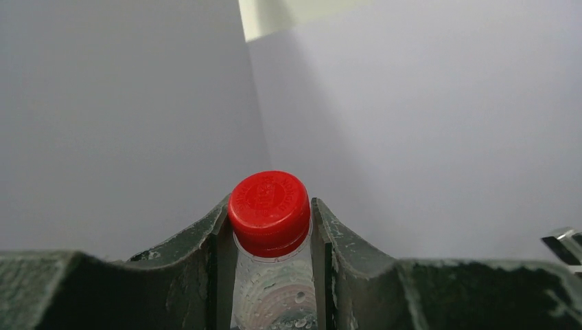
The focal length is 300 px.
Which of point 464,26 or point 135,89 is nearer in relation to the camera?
point 464,26

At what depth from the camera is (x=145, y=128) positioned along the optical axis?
67.4 cm

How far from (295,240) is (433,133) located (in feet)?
2.17

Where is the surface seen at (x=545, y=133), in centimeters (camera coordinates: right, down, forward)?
(49.1, -6.4, 56.3)

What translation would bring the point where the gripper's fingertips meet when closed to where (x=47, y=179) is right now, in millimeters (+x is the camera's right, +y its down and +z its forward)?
(-438, 6, 386)

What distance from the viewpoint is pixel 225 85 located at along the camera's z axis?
863 millimetres

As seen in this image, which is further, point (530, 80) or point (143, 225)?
point (143, 225)

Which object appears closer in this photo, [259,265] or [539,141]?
[259,265]

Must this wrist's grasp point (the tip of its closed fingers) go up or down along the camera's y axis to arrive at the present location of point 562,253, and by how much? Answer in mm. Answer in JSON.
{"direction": "down", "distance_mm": 92}

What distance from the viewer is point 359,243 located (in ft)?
0.29

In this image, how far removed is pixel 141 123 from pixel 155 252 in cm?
67.4

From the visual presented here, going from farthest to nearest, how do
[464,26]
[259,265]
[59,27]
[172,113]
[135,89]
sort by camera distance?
[172,113]
[135,89]
[464,26]
[59,27]
[259,265]

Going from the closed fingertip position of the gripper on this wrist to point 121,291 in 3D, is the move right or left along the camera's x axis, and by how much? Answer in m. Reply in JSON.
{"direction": "left", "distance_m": 0.020}

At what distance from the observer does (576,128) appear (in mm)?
536

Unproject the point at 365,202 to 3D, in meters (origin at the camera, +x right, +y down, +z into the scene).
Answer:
(0.209, 0.098, 0.824)

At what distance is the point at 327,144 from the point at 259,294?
0.74 metres

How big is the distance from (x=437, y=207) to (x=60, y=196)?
80.5cm

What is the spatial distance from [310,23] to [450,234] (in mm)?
647

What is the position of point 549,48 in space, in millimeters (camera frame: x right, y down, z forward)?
(477, -218, 540)

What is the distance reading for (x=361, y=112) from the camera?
769 millimetres

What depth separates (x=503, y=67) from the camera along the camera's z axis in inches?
22.84

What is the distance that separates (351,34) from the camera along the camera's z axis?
29.12 inches

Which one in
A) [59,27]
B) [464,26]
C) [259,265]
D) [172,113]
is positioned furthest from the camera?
[172,113]

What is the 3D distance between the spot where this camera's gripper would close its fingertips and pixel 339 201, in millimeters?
746

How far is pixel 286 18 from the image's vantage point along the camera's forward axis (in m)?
0.86

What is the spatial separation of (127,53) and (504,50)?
779 mm

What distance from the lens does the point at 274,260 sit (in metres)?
0.12
